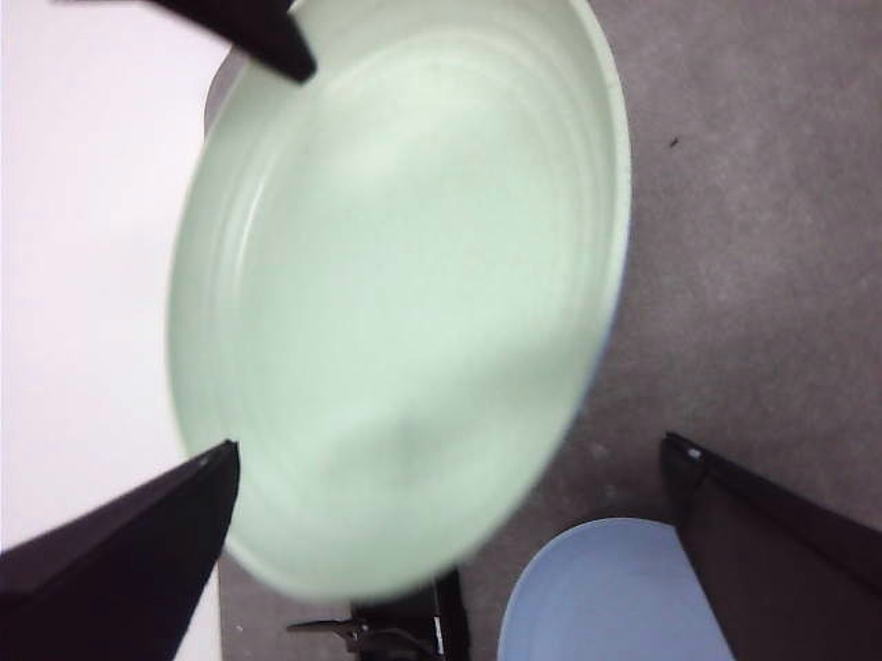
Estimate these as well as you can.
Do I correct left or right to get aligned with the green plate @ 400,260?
Should be left.
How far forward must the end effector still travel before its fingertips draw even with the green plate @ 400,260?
Looks like 12.4 cm.
